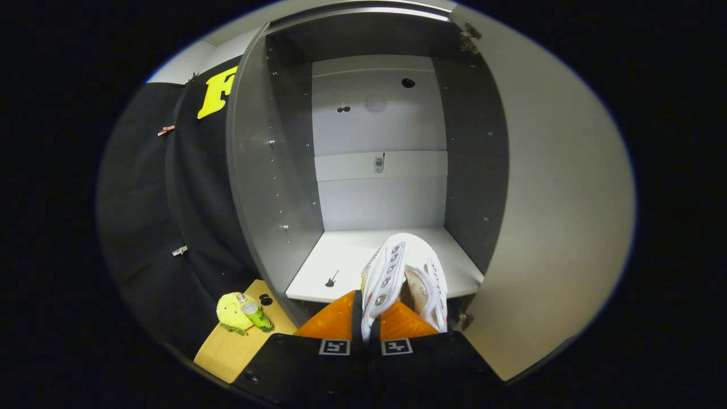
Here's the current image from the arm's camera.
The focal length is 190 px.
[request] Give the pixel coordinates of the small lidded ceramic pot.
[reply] I'd need a view that shows the small lidded ceramic pot, and this one doesn't.
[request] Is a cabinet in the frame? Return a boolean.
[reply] True
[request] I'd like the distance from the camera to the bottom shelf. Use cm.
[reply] Approximately 38.7cm
